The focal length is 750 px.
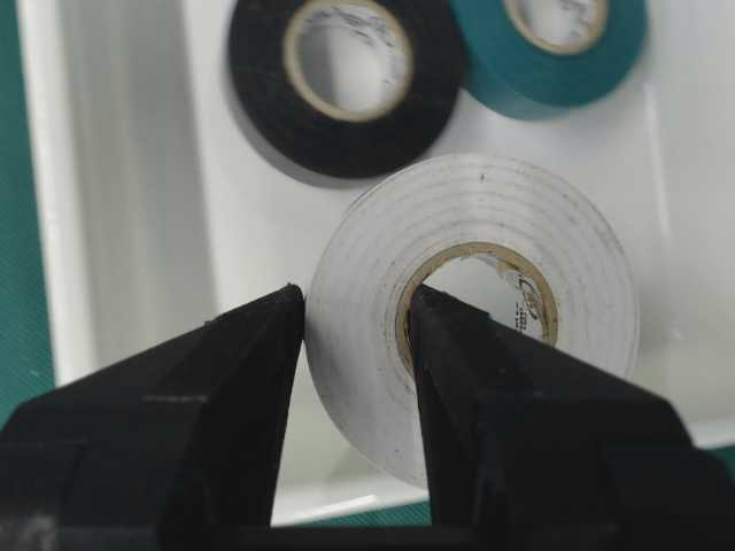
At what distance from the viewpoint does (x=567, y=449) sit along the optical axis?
0.079 metres

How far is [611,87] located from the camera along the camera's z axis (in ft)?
0.801

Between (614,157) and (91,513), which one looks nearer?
(91,513)

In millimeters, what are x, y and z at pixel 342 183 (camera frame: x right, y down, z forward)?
(-6, -32, 232)

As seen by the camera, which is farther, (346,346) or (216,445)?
(346,346)

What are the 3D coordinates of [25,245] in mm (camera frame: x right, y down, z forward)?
(-96, -12, 213)

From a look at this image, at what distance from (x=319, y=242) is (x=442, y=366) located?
124mm

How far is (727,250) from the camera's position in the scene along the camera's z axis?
0.258 m

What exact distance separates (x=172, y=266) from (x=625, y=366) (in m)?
0.132

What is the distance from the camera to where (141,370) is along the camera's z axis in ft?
0.331

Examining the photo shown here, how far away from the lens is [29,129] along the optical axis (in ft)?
0.702

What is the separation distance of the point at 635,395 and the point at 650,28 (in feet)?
0.724

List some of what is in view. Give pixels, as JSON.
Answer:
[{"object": "white tape", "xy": [476, 304]}]

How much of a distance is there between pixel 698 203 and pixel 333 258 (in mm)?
174

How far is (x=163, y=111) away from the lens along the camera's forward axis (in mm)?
221

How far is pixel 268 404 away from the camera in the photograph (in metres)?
0.128

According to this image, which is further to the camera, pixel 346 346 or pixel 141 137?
pixel 141 137

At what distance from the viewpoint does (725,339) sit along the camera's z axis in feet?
0.849
